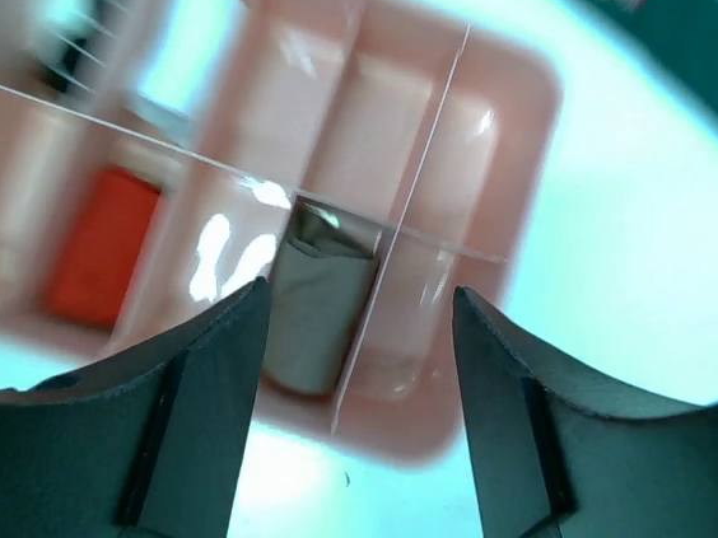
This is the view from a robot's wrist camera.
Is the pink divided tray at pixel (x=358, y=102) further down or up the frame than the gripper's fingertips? Up.
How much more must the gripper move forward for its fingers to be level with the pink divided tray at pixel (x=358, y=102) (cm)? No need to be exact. 21 centimetres.
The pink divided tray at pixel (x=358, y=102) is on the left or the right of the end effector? Left.
